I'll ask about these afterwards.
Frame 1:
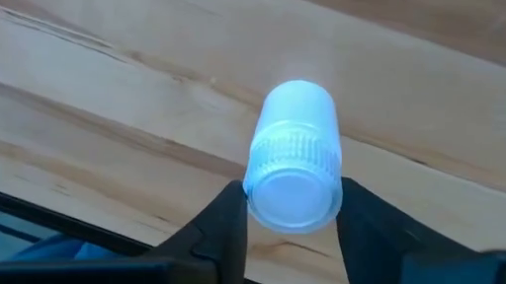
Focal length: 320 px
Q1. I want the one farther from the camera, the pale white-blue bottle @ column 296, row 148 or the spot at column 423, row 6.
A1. The spot at column 423, row 6

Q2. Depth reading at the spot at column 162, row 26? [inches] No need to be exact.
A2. 6 inches

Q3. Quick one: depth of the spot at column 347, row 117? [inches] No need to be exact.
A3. 6 inches

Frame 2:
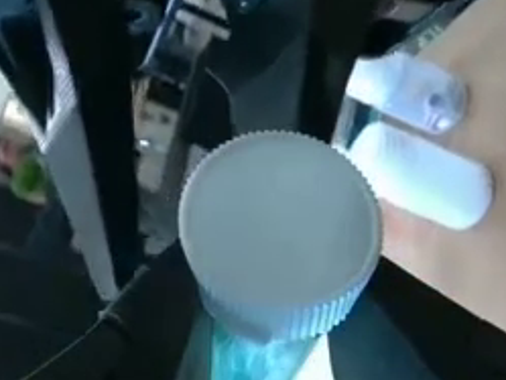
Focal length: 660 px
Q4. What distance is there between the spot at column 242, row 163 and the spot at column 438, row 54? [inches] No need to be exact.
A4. 13 inches

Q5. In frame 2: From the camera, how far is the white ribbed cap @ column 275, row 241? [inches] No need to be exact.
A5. 3 inches

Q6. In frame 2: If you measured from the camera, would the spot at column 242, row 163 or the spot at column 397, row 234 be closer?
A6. The spot at column 242, row 163

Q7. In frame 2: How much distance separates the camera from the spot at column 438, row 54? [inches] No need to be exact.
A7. 16 inches

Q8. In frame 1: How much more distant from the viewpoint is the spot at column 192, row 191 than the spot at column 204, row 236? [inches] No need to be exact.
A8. 5 inches

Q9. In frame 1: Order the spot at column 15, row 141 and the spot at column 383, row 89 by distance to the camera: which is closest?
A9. The spot at column 383, row 89

